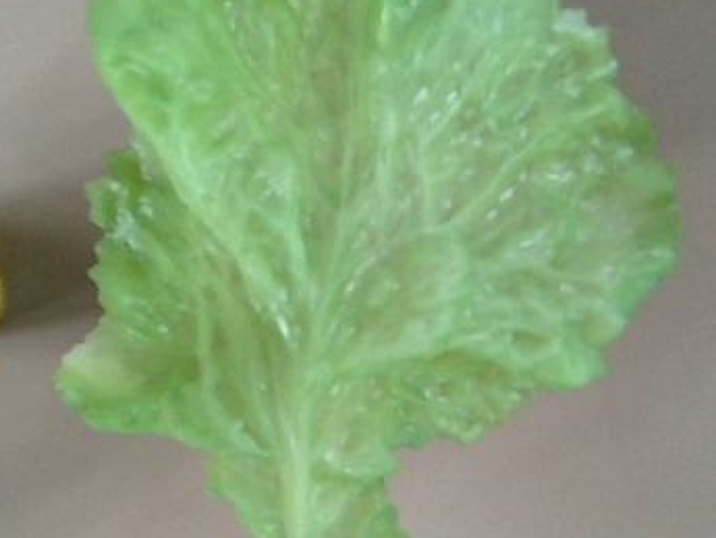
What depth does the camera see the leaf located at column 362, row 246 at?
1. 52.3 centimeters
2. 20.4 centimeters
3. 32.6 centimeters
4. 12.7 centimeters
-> 4
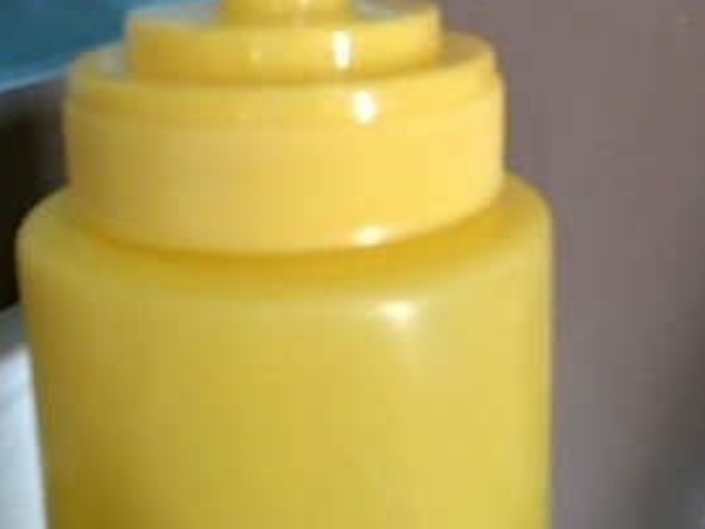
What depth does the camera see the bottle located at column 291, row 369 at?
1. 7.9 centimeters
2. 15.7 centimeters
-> 1
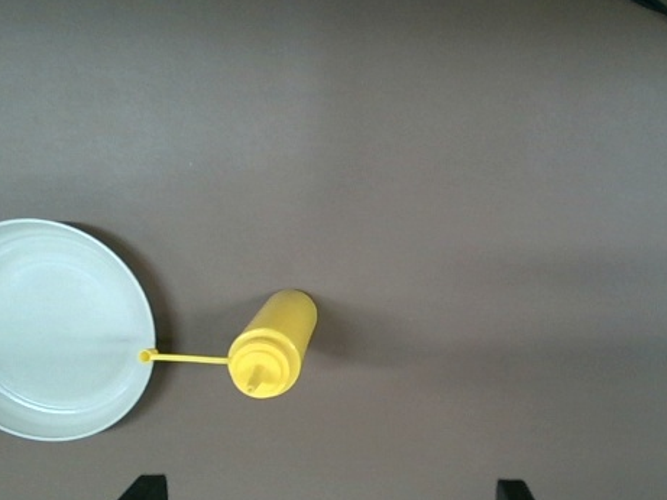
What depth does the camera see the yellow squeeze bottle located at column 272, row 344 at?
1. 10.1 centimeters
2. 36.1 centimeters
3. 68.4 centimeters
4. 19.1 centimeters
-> 2
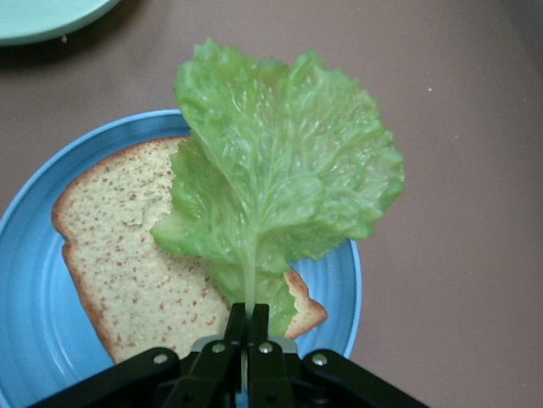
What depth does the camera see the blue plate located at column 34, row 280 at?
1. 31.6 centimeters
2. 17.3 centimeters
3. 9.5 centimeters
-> 2
